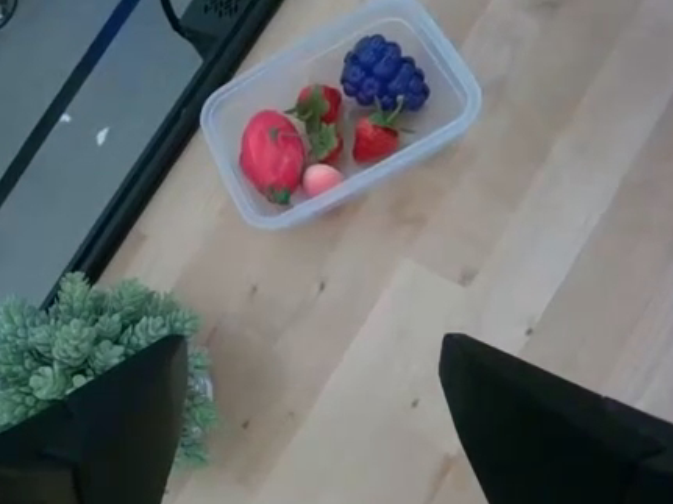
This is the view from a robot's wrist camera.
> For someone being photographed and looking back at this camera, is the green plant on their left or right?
right
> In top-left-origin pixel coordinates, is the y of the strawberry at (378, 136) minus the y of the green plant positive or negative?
negative
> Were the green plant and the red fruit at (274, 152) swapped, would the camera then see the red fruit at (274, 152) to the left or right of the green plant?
left
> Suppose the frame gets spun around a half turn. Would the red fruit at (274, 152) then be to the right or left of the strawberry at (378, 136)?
right
